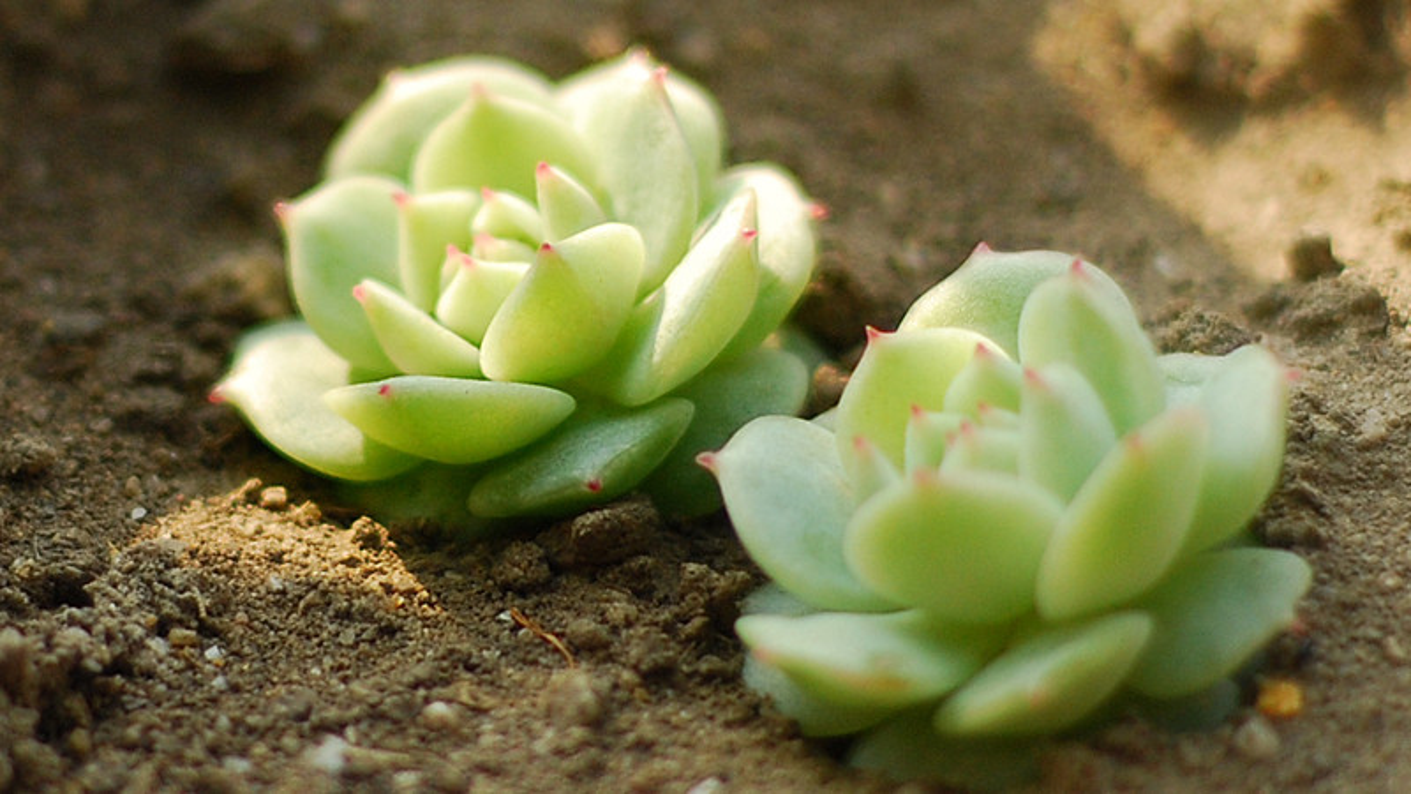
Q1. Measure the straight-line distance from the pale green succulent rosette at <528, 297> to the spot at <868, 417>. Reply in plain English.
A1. Around 42 mm, point to point.

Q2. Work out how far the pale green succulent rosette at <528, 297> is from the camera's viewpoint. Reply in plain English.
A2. The depth is 227 mm.

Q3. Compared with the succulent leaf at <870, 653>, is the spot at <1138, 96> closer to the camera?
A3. No.

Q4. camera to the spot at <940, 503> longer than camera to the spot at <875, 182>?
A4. No.

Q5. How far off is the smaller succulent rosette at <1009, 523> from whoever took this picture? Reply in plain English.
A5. It's roughly 190 mm from the lens.

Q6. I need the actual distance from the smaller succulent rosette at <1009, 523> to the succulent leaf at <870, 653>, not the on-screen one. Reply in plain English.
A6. Around 18 mm, point to point.

